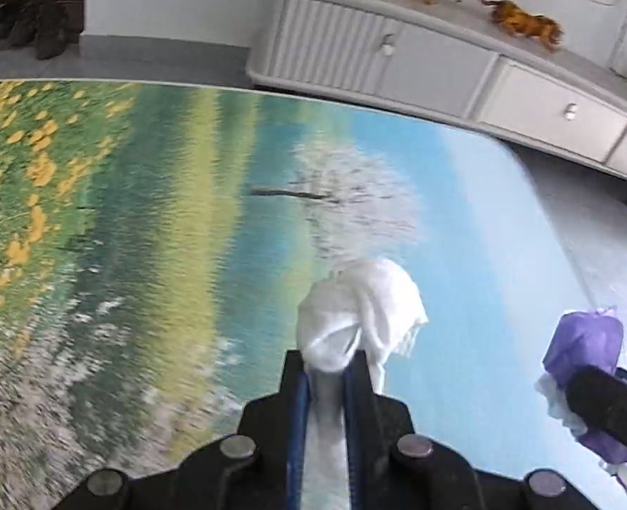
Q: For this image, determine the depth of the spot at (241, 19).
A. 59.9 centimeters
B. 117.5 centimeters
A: B.
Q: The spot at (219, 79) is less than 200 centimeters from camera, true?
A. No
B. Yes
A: B.
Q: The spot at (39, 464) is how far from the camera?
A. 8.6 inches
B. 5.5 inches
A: B.
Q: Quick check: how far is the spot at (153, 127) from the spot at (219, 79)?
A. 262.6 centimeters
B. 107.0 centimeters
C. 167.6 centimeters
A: B.
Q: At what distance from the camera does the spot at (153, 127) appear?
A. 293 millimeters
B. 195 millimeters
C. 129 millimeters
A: A.
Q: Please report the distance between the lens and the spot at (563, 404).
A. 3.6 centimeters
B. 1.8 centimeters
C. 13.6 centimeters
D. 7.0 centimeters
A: C.
